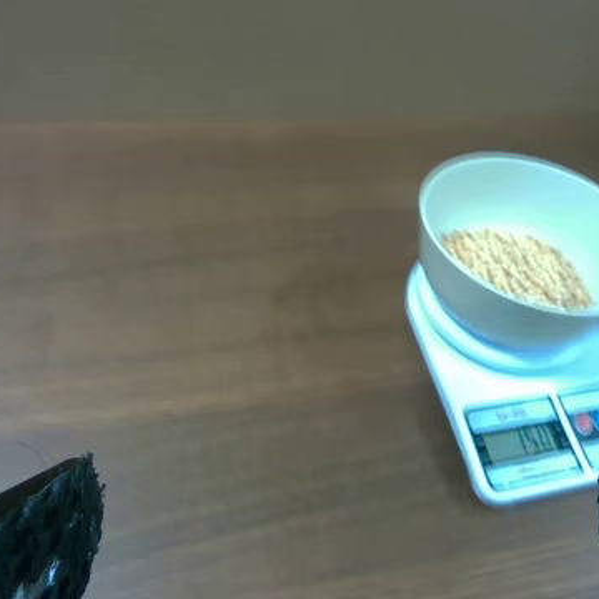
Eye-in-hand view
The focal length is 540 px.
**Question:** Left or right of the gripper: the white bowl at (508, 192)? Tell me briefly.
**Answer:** Right, I think.

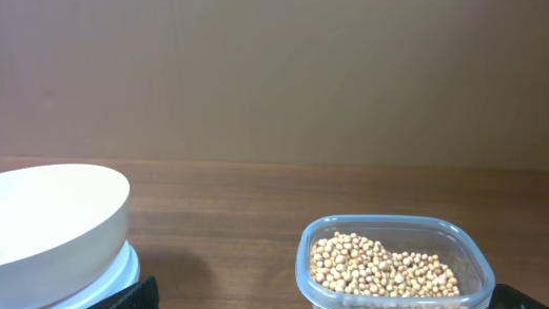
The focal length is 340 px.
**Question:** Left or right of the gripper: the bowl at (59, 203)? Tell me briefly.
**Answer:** Left, I think.

